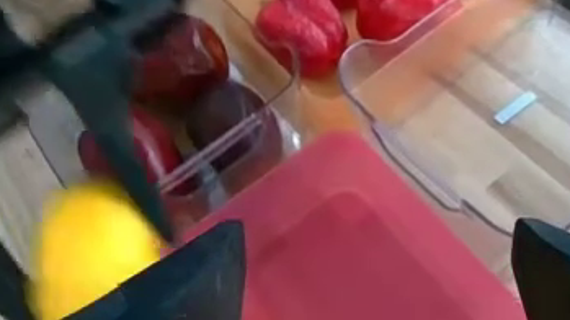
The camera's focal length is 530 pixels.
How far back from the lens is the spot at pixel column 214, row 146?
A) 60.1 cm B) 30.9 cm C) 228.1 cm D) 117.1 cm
B
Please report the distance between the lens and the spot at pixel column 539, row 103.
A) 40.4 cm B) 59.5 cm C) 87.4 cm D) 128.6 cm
A
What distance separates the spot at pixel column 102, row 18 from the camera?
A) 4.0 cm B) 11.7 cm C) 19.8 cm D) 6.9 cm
C
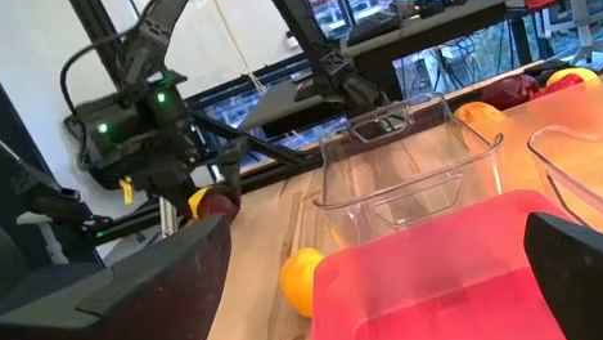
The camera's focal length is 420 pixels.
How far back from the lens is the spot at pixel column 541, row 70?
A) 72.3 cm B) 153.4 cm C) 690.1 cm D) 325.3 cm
A
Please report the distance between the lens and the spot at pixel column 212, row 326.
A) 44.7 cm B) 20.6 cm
A
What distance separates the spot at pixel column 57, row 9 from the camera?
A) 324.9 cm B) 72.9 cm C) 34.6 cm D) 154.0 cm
A
